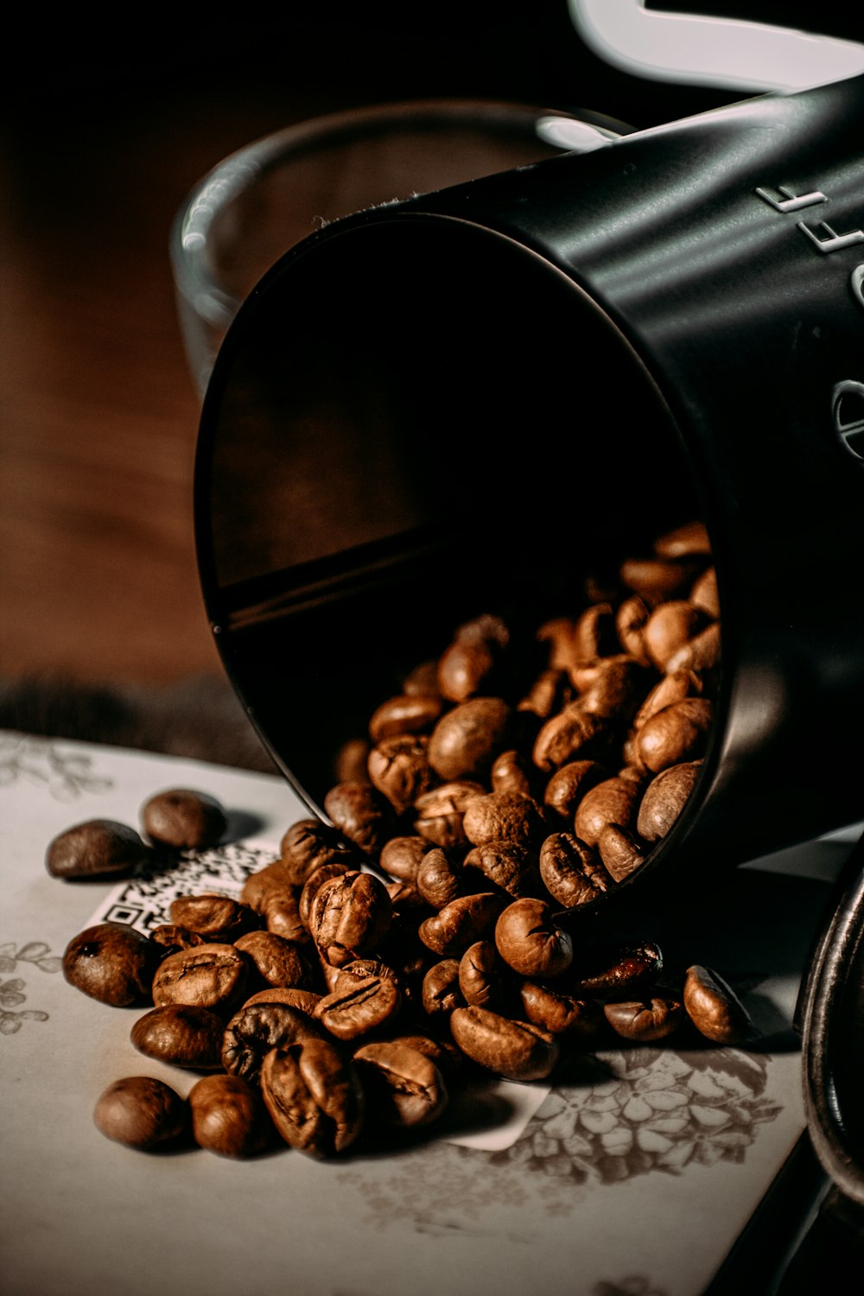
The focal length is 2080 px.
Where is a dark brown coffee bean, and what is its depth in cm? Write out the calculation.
Pixel: (314, 1096)
Edges: (290, 1046), (339, 1151)
Apparent size = √((339 - 290)² + (1151 - 1046)²) = 116 px
True size ≈ 1.1 cm
Distance from the camera = focal length · true size / apparent size = 2080 · 1.1 / 116 = 19.7 cm
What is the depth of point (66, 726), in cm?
27.0
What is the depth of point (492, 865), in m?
0.216
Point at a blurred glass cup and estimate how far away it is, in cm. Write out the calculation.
Pixel: (341, 186)
Edges: (174, 263), (601, 116)
Apparent size = √((601 - 174)² + (263 - 116)²) = 452 px
True size ≈ 6.7 cm
Distance from the camera = focal length · true size / apparent size = 2080 · 6.7 / 452 = 30.8 cm
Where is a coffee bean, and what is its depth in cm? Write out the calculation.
Pixel: (95, 850)
Edges: (46, 857), (144, 845)
Apparent size = √((144 - 46)² + (857 - 845)²) = 99 px
True size ≈ 1.1 cm
Distance from the camera = focal length · true size / apparent size = 2080 · 1.1 / 99 = 23.1 cm
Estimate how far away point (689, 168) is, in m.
0.206
